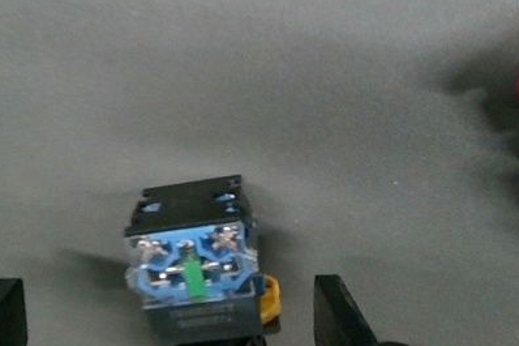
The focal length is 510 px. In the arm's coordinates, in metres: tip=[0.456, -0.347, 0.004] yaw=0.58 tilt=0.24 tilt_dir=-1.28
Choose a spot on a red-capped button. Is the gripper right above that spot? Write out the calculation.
Red-capped button: pixel (196, 289)
Going straight down, the gripper lands at: (171, 310)
Gap right in the image ≈ 0.010 m
Gap up in the image ≈ 0.022 m
Image right, in the arm's axes = (cos(yaw), sin(yaw)) = (cos(0.58), sin(0.58)) = (0.836, 0.548)
Image up, in the arm's axes = (-sin(yaw), cos(yaw)) = (-0.548, 0.836)
Move = gap right × image right + gap up × image up = 0.010 × (0.836, 0.548) + 0.022 × (-0.548, 0.836) = (-0.004, 0.024) m
New position = tip + move = (0.456, -0.347) + (-0.004, 0.024) = (0.452, -0.323) m
Distance to move = √((-0.004)² + 0.024²) = 0.024 m
Lined up (within 0.02 m)? 0.024 ≥ 0.02, so no
